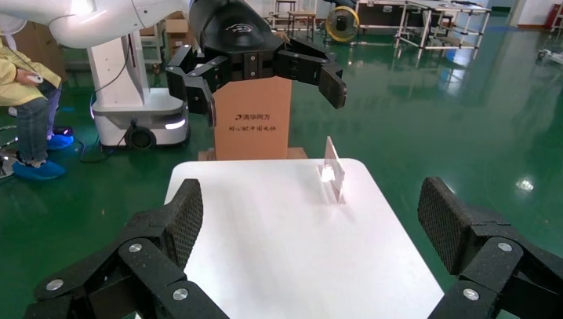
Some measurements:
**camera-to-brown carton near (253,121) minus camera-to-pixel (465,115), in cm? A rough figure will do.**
-149 cm

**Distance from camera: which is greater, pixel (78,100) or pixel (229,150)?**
pixel (78,100)

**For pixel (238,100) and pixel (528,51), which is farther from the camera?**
pixel (528,51)

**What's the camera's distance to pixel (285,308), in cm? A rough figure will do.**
59 cm

